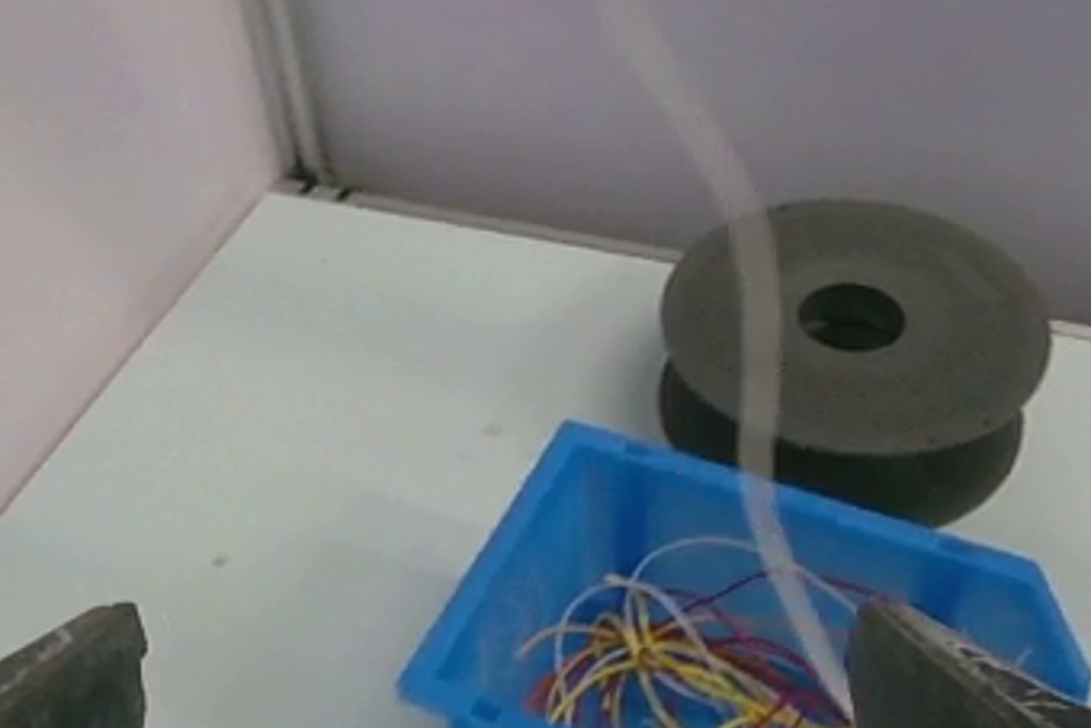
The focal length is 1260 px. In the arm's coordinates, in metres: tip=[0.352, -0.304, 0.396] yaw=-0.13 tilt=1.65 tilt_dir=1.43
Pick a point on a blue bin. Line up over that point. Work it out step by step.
Blue bin: pixel (608, 498)
Going straight down, the gripper lands: below the image
Offset right in the image ≈ 0.022 m
Offset up in the image ≈ 0.293 m
Image right, in the arm's axes = (cos(yaw), sin(yaw)) = (cos(-0.13), sin(-0.13)) = (0.992, -0.130)
Image up, in the arm's axes = (-sin(yaw), cos(yaw)) = (0.130, 0.992)
Move = offset right · image right + offset up · image up = 0.022 · (0.992, -0.130) + 0.293 · (0.130, 0.992) = (0.060, 0.288) m
Target = tip + move = (0.352, -0.304) + (0.060, 0.288) = (0.412, -0.016) m
Distance to move = √(0.060² + 0.288²) = 0.294 m
Lined up to begin with (within 0.02 m)? 0.294 ≥ 0.02, so no
